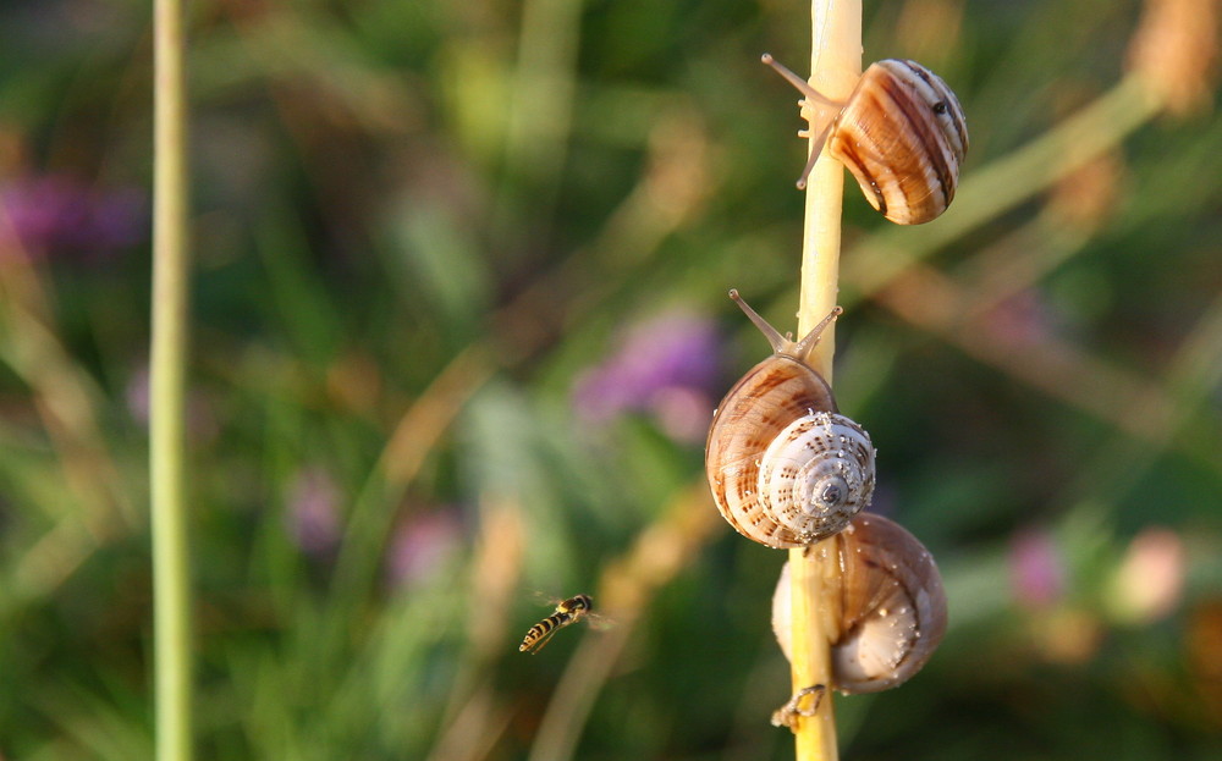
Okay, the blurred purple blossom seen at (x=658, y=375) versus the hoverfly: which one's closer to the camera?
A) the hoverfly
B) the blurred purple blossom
A
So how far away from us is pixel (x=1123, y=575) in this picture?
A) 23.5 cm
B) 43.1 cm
A
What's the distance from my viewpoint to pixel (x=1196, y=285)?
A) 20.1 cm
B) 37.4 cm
B
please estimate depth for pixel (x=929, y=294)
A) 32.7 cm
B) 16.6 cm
A
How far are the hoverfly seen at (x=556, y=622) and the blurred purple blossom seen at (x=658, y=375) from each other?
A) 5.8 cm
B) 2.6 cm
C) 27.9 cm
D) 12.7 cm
D
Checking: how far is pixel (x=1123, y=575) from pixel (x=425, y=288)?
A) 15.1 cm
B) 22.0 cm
A
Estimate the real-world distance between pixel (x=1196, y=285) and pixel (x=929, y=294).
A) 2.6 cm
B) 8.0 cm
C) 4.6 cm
B
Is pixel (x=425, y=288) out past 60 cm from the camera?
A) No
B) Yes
A
